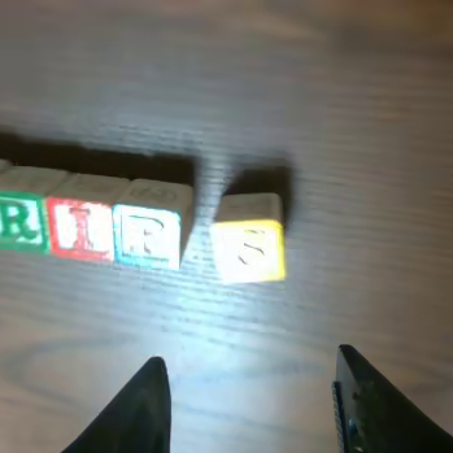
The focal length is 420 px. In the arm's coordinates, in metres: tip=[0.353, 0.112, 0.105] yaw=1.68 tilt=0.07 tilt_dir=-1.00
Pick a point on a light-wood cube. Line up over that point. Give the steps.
Light-wood cube: at (83, 199)
Spot straight below the gripper: (255, 216)
Error right in the image ~ -0.074 m
Error up in the image ~ 0.005 m
Image right, in the arm's axes = (cos(yaw), sin(yaw)) = (cos(1.68), sin(1.68)) = (-0.109, 0.994)
Image up, in the arm's axes = (-sin(yaw), cos(yaw)) = (-0.994, -0.109)
Move = error right * image right + error up * image up = -0.074 * (-0.109, 0.994) + 0.005 * (-0.994, -0.109) = (0.003, -0.074) m
Goal = tip + move = (0.353, 0.112) + (0.003, -0.074) = (0.356, 0.038) m
Length of the move = sqrt(0.003**2 + (-0.074)**2) = 0.074 m
Lined up before moving (within 0.02 m)? 0.074 >= 0.02, so no
